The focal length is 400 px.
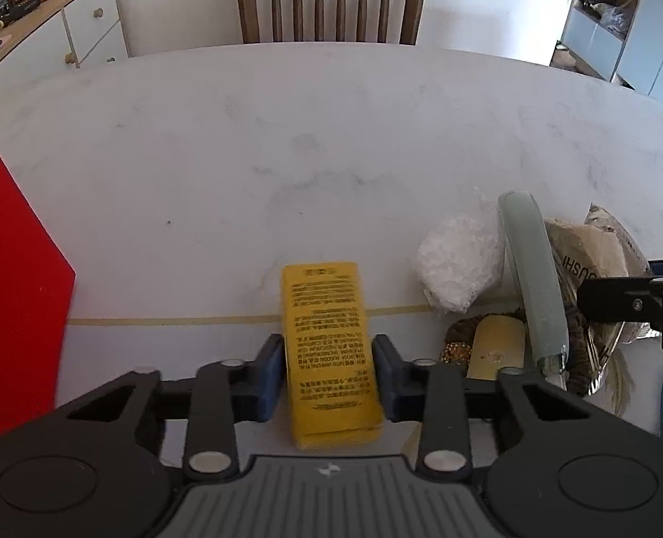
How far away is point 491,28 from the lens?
0.952 m

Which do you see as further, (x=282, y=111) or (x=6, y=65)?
(x=6, y=65)

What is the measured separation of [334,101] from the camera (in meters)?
0.292

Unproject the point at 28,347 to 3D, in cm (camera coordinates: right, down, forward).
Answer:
(-13.0, 3.6, 13.4)

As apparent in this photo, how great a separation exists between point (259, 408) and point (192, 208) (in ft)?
0.510

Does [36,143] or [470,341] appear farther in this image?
[36,143]

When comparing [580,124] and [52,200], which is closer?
[52,200]

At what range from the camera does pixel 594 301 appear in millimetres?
150

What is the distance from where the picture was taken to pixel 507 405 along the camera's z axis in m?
0.079

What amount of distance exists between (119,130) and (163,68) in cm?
10.5

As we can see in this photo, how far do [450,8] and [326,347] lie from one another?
3.660ft

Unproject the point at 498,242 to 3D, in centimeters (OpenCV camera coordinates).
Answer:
(7.4, -1.1, 16.6)

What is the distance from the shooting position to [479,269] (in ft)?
0.551

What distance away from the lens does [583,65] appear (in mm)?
2090

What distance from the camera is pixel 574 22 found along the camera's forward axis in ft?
6.624

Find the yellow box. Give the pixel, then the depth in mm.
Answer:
[330,347], 136 mm

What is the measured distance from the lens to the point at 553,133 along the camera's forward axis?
0.944ft

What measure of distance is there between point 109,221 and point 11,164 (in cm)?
15.1
